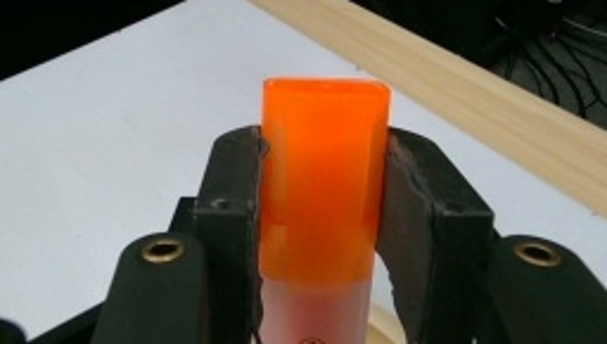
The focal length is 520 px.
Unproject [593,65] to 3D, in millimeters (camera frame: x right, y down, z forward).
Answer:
(837, -311, 1525)

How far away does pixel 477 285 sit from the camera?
72 mm

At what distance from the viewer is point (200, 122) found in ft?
1.278

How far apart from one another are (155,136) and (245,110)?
7.1cm

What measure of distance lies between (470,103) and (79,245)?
312 millimetres

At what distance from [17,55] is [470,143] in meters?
0.817

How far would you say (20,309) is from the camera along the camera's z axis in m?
0.288

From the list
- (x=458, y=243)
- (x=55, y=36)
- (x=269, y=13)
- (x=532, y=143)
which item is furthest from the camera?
(x=55, y=36)

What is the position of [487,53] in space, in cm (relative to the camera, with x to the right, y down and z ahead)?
(50.2, -32.7, 142.8)

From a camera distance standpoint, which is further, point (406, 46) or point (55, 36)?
point (55, 36)

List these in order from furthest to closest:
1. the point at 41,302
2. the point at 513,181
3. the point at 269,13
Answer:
the point at 269,13 > the point at 513,181 > the point at 41,302

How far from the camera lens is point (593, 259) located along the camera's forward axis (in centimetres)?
29.8

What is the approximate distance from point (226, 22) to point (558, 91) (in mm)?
1239

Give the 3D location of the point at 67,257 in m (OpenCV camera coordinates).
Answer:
(-0.145, 0.052, 0.311)

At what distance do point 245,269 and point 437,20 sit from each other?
4.847 feet

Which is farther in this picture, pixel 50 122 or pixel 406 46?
pixel 406 46

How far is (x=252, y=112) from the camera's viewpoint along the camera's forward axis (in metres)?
0.394

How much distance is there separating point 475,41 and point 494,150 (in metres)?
1.148

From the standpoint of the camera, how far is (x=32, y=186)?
35.1 cm

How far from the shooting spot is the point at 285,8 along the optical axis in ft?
1.758

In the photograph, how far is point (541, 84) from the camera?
57.15 inches

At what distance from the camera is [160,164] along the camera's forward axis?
14.17 inches

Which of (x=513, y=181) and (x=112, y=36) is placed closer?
(x=513, y=181)
